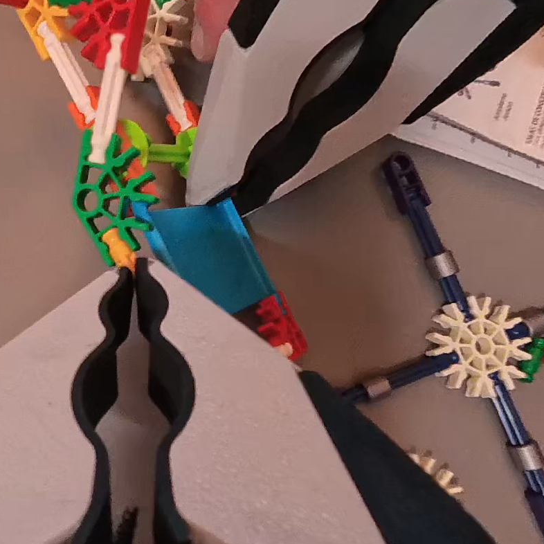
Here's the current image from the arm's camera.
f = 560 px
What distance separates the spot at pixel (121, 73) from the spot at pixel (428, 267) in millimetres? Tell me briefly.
Somewhere around 143 millimeters.
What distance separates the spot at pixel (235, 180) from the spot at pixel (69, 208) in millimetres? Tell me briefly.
Somewhere around 64 millimeters.
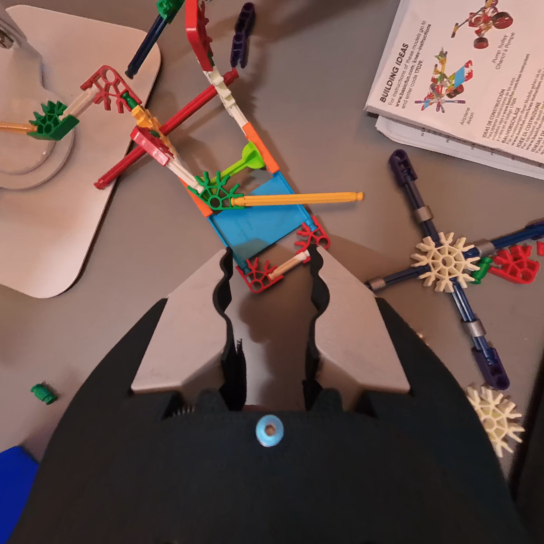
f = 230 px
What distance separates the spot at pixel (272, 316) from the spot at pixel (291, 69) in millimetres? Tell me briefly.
Somewhere around 185 millimeters.
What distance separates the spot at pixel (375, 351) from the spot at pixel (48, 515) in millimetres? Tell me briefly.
Somewhere around 80 millimeters.
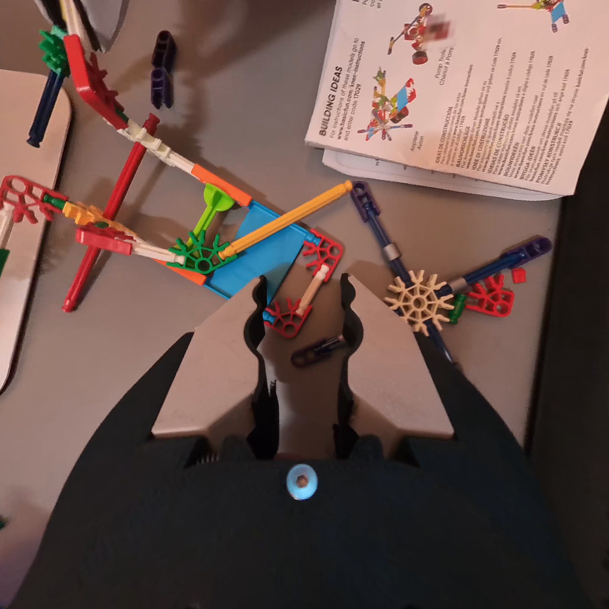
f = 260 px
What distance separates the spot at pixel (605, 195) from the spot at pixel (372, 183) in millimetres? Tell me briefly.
Somewhere around 119 millimeters.
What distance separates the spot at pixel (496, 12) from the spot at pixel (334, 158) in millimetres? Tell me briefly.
Somewhere around 112 millimeters.
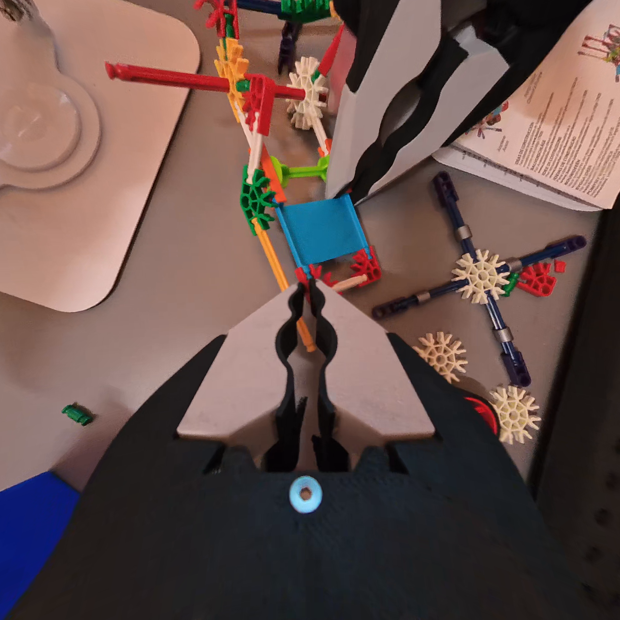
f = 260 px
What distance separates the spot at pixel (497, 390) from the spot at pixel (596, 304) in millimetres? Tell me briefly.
Somewhere around 86 millimeters.
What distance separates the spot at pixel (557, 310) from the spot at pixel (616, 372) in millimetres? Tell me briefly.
Somewhere around 49 millimeters.
